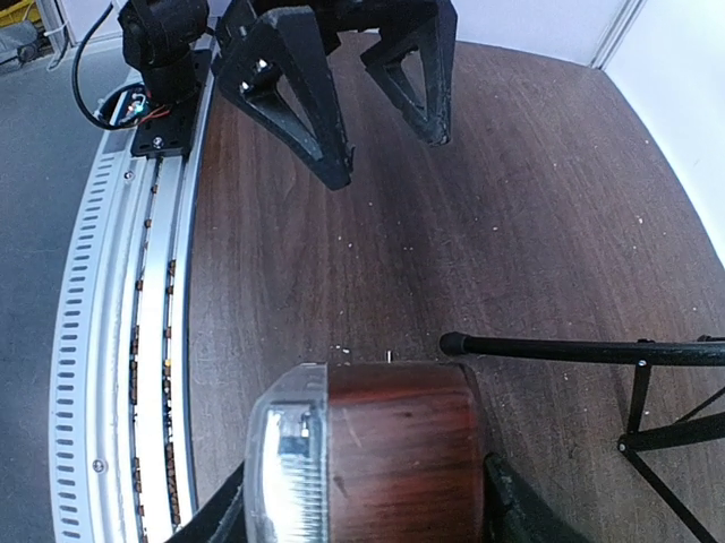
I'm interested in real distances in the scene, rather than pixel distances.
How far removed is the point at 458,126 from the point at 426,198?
129mm

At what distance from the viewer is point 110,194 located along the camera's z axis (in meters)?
0.33

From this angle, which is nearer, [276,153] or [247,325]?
[247,325]

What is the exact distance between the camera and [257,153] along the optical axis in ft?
1.22

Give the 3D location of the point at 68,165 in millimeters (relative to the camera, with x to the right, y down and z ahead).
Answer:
(-339, -117, 332)

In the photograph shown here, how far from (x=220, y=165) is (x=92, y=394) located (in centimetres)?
24.6

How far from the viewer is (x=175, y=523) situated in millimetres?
214

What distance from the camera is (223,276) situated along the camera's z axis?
30.8 cm

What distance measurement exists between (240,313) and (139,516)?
0.605ft

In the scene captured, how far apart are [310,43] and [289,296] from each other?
0.705 ft

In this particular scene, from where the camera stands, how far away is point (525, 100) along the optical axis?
487mm

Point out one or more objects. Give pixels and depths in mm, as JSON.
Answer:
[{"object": "perforated rail", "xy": [114, 341], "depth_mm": 265}, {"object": "metronome", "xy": [380, 454], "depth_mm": 64}]

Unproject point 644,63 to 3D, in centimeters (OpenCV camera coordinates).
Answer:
(52.3, -38.9, 52.5)

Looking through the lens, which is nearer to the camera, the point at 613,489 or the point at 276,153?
the point at 613,489

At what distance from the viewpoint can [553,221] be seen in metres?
0.39

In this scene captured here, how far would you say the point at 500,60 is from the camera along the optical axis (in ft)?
1.74

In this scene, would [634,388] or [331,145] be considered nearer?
[331,145]

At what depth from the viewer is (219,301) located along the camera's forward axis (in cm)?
29.7
